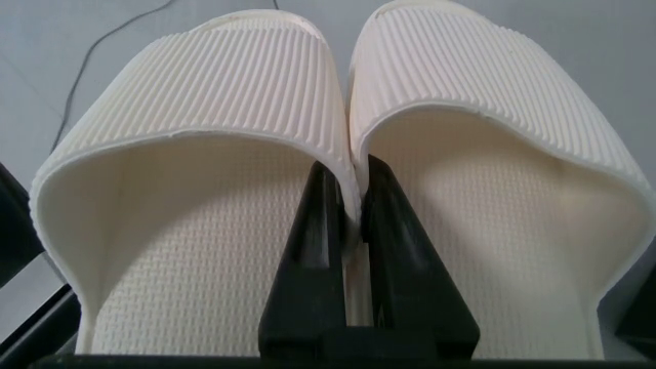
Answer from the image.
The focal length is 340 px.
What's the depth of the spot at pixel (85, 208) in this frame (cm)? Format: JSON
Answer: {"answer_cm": 13.6}
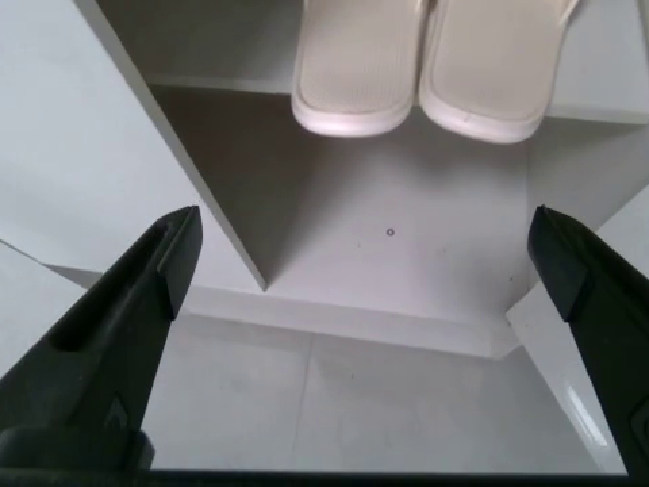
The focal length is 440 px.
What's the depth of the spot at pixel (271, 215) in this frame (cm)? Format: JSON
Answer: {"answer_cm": 51.2}
